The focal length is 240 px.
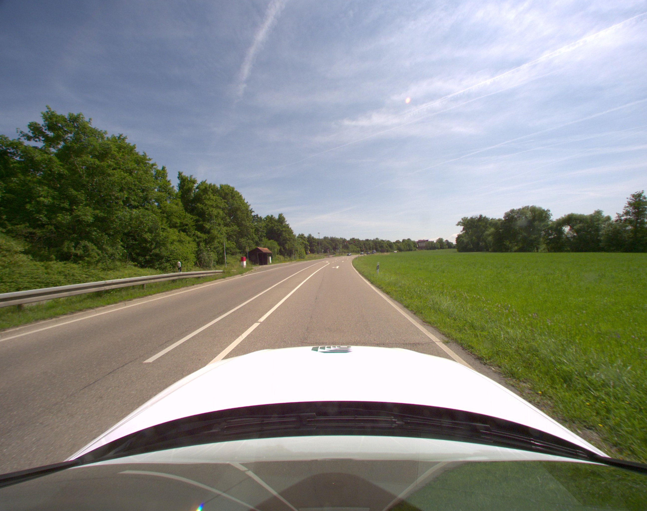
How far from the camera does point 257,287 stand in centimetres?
1175

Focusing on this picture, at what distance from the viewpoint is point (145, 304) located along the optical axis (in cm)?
795

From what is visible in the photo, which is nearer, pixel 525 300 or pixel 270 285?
pixel 525 300

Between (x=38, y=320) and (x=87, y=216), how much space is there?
8665 mm

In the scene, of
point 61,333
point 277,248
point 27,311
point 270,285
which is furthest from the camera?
point 277,248

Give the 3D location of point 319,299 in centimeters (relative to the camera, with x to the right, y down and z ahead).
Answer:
(-27, 150, 807)

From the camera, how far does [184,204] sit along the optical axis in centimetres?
2813

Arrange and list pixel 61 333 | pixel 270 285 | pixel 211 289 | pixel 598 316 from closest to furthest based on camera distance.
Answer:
pixel 598 316 → pixel 61 333 → pixel 211 289 → pixel 270 285

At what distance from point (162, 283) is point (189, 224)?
55.1ft

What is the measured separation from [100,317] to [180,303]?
2.04m

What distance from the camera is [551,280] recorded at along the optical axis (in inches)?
398

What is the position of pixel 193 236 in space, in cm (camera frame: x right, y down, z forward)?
(-1429, -182, 2576)

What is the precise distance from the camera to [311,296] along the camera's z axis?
8706 mm

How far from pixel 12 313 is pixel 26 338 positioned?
1.63 metres

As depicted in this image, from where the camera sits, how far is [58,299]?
23.3 ft

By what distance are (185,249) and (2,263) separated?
13070 millimetres

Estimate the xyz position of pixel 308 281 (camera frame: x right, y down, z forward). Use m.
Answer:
(-1.11, 1.54, 13.56)

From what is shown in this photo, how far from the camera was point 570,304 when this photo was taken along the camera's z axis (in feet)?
19.0

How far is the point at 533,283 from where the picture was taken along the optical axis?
9.50 m

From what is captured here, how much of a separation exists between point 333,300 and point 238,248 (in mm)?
36815

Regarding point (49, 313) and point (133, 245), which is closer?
point (49, 313)

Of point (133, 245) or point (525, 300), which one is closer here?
point (525, 300)

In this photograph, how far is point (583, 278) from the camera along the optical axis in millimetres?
10467
